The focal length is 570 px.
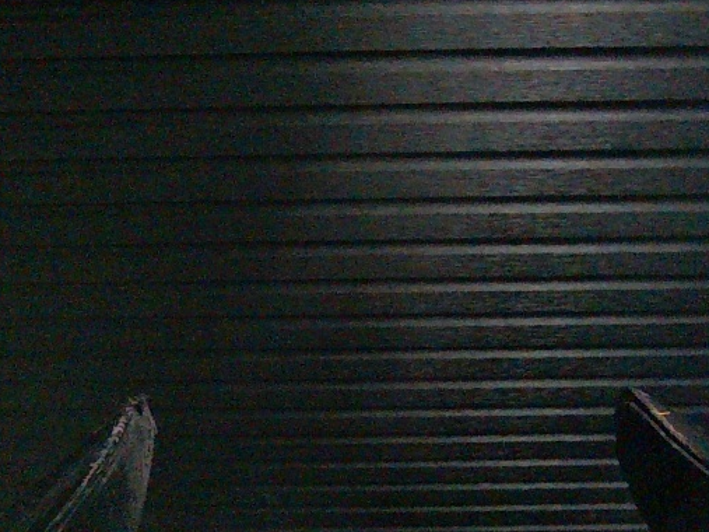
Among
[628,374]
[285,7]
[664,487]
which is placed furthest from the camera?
[628,374]

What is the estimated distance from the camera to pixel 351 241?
0.967 ft

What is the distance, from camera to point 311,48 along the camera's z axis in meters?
0.251

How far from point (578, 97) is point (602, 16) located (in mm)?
34

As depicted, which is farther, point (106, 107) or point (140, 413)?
point (106, 107)

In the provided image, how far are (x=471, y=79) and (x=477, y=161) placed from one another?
0.039 meters

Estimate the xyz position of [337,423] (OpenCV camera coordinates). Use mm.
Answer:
(-11, 100, 351)

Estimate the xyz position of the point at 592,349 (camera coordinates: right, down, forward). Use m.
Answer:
(0.136, 0.048, 0.325)

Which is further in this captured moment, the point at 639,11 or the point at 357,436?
the point at 357,436

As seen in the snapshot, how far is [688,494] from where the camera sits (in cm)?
8.0

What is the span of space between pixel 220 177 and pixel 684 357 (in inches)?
10.02

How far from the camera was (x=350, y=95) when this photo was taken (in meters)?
0.261

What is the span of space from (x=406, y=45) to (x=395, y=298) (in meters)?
0.131

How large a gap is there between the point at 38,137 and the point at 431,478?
312 millimetres

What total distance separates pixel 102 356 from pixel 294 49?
198 millimetres

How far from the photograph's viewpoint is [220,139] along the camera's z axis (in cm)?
26.7

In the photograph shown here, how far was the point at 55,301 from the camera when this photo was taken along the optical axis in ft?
0.991

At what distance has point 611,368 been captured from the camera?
327 millimetres

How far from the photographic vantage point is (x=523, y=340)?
0.327m

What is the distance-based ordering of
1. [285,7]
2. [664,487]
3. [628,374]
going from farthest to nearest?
[628,374]
[285,7]
[664,487]

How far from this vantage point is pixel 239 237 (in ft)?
0.958

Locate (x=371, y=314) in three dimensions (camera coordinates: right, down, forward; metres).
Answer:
(0.009, 0.027, 0.318)

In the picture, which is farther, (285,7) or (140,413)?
(285,7)
